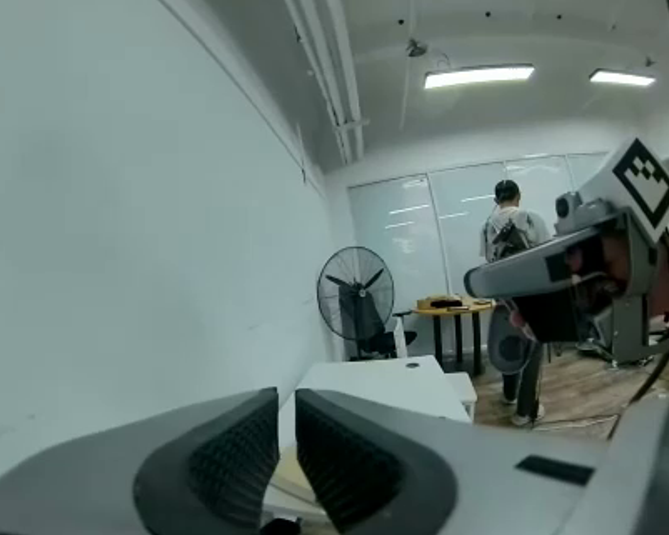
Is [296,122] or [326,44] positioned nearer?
[326,44]

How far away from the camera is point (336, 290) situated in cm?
227.3

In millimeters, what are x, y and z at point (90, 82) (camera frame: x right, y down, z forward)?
(-475, -387, 288)

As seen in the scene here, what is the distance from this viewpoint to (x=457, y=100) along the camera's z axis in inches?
129.09

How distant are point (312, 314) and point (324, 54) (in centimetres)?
193.2

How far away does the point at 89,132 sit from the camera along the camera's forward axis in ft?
0.99

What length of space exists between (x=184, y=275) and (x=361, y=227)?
317.5 centimetres

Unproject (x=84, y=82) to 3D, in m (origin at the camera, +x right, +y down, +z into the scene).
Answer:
(-0.475, -0.377, 0.272)

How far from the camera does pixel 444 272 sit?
11.335ft

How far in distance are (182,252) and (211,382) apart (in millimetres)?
366

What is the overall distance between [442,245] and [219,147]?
10.735 ft

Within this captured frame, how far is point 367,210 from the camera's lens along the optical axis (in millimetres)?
3574

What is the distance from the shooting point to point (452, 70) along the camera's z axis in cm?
206.4

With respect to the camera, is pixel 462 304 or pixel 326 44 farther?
pixel 462 304

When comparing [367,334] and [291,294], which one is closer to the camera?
[291,294]

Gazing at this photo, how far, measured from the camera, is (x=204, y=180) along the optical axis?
69.4 centimetres

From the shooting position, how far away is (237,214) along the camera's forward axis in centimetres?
89.7

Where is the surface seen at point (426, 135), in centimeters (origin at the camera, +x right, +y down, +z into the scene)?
(138.5, -188.8, 340.6)

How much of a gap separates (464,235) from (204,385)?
3651mm

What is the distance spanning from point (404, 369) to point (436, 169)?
10.279ft

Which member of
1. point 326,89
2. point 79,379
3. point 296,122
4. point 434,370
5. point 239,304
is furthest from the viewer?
point 296,122

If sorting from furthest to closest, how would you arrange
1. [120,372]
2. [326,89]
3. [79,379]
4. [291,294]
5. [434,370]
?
[326,89]
[291,294]
[434,370]
[120,372]
[79,379]

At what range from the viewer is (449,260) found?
3448mm
